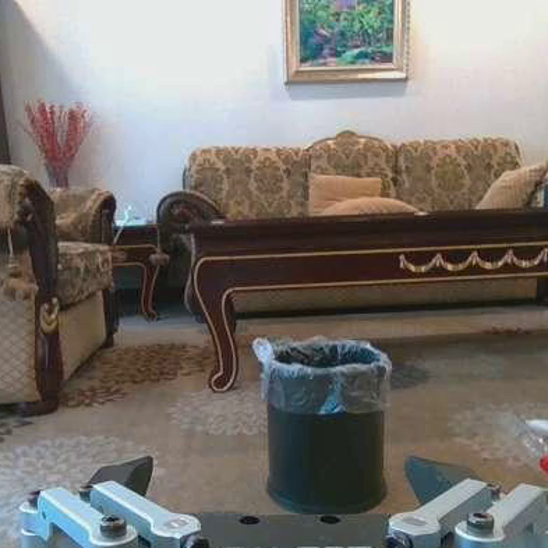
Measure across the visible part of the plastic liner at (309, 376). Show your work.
True span ≈ 21.8 cm
Edges: (262, 376), (389, 376)
Span in the image = 389 − 262 = 127 px
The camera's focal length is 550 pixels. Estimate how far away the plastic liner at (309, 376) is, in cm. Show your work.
Distance from the camera = focal length × true span ÷ span in the image = 550 × 21.8 ÷ 127 = 94.4 cm
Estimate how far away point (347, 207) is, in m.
2.814
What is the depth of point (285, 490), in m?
0.995
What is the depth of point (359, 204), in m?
2.838
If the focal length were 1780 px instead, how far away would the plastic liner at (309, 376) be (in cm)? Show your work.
Distance from the camera = focal length × true span ÷ span in the image = 1780 × 21.8 ÷ 127 = 305.5 cm
